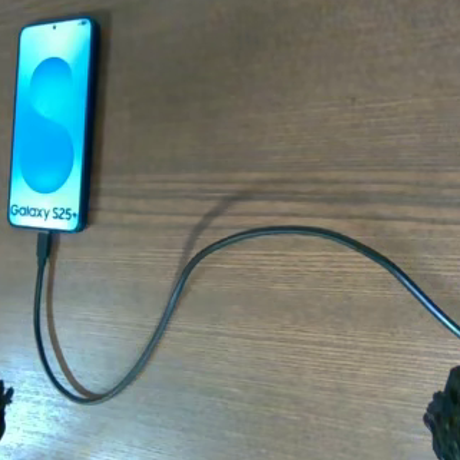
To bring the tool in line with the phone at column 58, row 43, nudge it left.
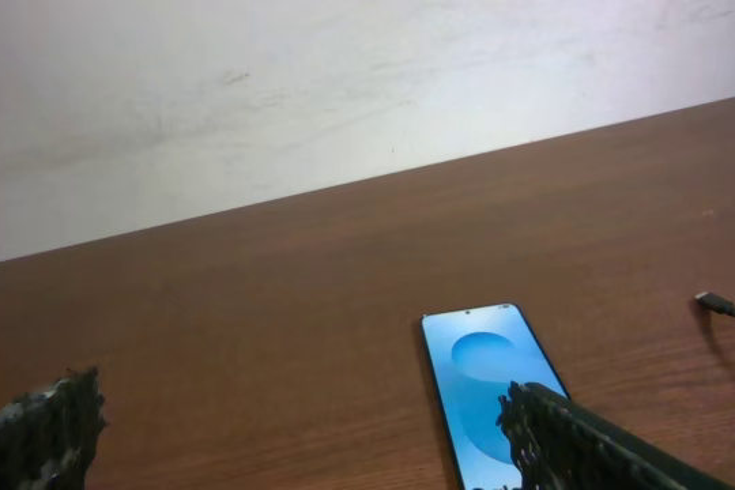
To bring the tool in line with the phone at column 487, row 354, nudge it right.
